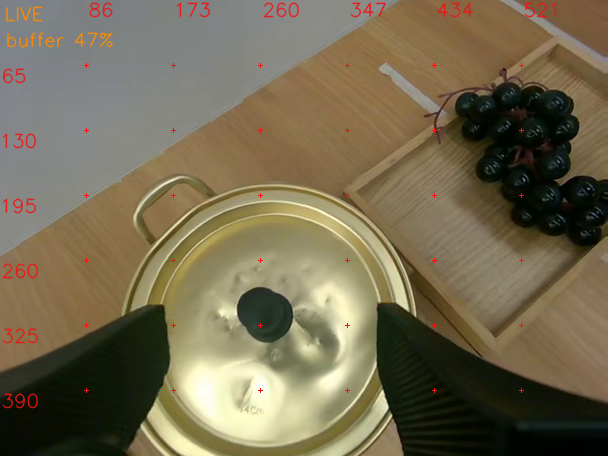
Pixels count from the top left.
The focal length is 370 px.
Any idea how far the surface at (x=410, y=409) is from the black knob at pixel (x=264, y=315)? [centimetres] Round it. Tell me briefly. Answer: Approximately 11 cm.
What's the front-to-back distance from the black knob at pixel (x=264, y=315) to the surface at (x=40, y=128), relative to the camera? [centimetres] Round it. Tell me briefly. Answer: By about 7 cm.
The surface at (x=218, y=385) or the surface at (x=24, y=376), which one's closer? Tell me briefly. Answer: the surface at (x=24, y=376)
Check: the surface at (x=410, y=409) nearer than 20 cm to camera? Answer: yes
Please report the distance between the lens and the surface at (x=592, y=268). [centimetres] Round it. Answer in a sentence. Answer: The surface at (x=592, y=268) sits about 28 cm away.
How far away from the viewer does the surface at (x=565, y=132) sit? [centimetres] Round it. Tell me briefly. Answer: 26 cm, roughly.
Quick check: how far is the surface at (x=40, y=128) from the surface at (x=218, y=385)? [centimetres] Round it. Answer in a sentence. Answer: My estimate is 21 cm.
